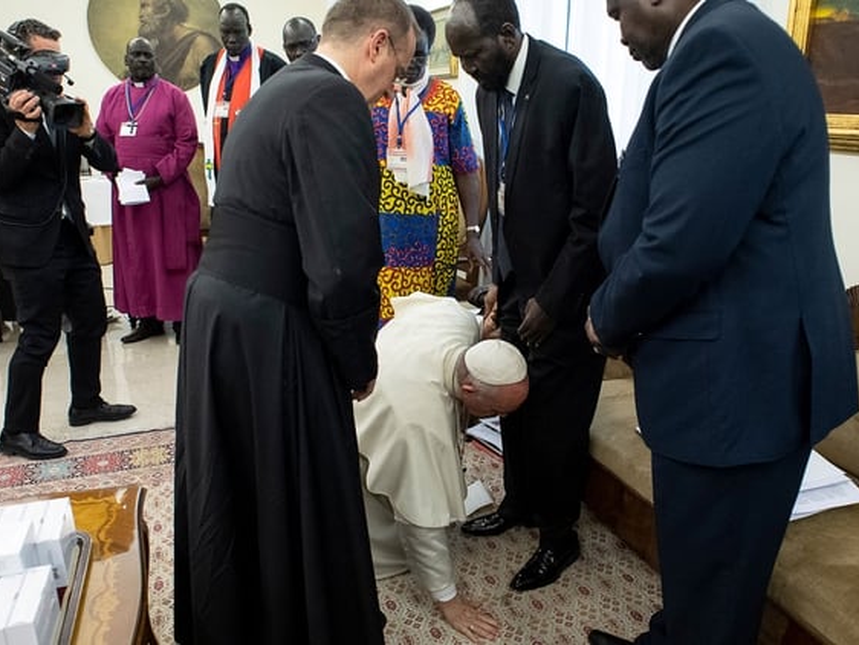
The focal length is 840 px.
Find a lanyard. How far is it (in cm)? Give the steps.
Position in the image: (505, 124)
Edges: (503, 178), (506, 90)
Size in the image = √((506 − 503)² + (178 − 90)²) = 88 px
Physical size ≈ 28.7 cm
Depth = focal length × physical size ÷ size in the image = 840 × 28.7 ÷ 88 = 274.0 cm
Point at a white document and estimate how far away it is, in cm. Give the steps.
Position in the image: (824, 489)
Edges: (795, 499), (853, 482)
Size in the image = √((853 − 795)² + (499 − 482)²) = 60 px
Physical size ≈ 18.8 cm
Depth = focal length × physical size ÷ size in the image = 840 × 18.8 ÷ 60 = 263.2 cm
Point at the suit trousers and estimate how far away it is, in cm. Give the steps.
Position in the image: (547, 427)
Edges: (508, 280), (547, 546)
Size in the image = √((547 − 508)² + (546 − 280)²) = 269 px
Physical size ≈ 92.0 cm
Depth = focal length × physical size ÷ size in the image = 840 × 92.0 ÷ 269 = 287.3 cm
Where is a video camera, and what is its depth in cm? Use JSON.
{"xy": [17, 72], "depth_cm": 316.9}
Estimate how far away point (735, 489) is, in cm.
199.1
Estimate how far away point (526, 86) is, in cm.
262.7
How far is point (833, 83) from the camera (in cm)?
285.9
